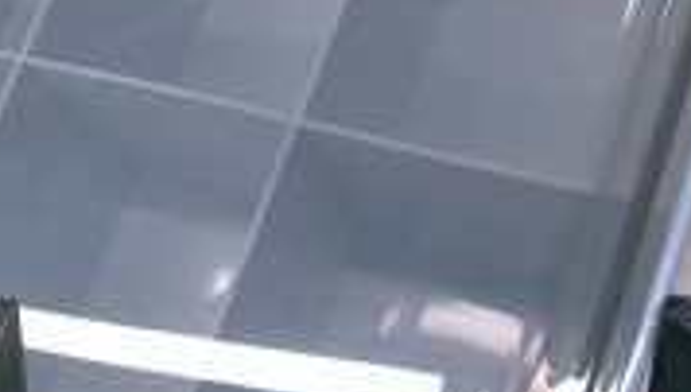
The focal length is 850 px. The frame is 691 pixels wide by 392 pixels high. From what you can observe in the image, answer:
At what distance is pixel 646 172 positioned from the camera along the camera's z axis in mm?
112

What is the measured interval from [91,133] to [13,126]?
0.022 meters

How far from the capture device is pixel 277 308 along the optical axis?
0.173 meters

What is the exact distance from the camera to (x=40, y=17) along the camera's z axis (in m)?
0.176

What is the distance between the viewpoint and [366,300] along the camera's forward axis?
0.189 m

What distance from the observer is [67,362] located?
0.664 ft

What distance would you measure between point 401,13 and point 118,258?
9.0 cm

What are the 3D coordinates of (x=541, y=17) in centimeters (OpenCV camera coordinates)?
(4.4, -4.0, 20.6)

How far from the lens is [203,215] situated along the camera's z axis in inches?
8.18

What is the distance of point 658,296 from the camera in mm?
90

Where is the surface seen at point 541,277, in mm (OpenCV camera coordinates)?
(40, 17, 180)

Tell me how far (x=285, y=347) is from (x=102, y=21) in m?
0.088

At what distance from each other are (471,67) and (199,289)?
3.26 inches

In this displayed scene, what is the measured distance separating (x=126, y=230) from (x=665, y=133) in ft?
0.453

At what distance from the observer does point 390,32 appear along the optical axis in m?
0.189

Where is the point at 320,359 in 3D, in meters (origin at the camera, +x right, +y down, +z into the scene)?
(-0.006, 0.037, 0.186)

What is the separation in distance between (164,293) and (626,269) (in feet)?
0.440

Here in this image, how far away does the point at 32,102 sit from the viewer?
0.578 ft
